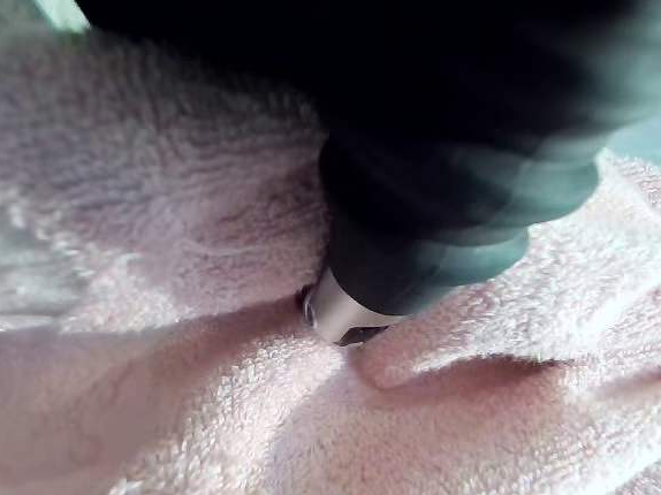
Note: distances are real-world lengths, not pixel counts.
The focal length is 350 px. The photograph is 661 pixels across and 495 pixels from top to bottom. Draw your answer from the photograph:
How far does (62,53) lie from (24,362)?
0.302ft

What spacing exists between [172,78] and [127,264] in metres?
0.044

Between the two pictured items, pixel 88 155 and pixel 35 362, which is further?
pixel 35 362

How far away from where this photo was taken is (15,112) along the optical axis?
0.080m

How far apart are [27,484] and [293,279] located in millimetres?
114

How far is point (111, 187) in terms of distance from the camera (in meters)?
0.084

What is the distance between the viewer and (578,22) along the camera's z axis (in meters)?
0.040

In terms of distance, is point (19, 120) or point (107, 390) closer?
point (19, 120)

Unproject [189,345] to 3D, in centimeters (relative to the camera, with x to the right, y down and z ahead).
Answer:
(-3.8, 2.6, 9.3)

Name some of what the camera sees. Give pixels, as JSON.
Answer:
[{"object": "towel", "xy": [192, 385]}]

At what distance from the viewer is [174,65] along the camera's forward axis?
0.080m

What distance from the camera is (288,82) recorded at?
0.254 ft

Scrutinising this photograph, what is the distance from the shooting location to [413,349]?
0.088m

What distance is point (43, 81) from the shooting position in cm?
7.9

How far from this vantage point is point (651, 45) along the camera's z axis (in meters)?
0.042

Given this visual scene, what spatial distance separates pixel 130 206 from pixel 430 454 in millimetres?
95

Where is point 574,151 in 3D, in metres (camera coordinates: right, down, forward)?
(0.039, -0.015, 0.055)
